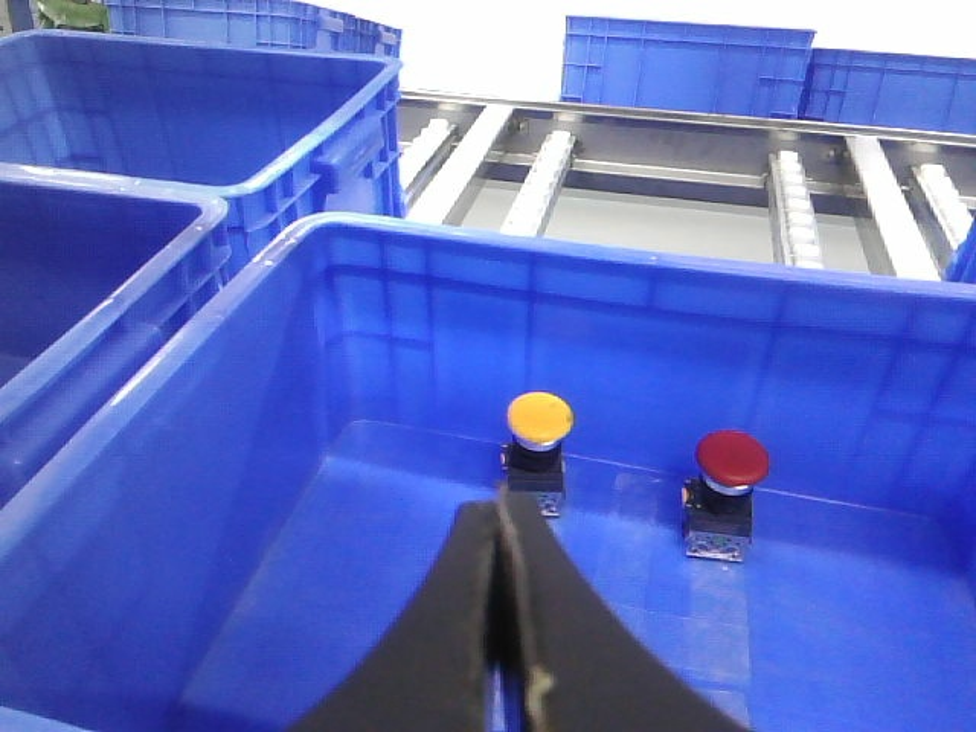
1. Suppose the camera were aimed squarely at the red button located at x=734, y=458. Which way, left or right, should it pan to center the yellow button located at x=540, y=418?
(A) right
(B) left
(B)
2. With the origin at the red button located at x=734, y=458 and x increasing to the left in the image, is the yellow button located at x=540, y=418's x coordinate negative or positive?
(A) negative
(B) positive
(B)
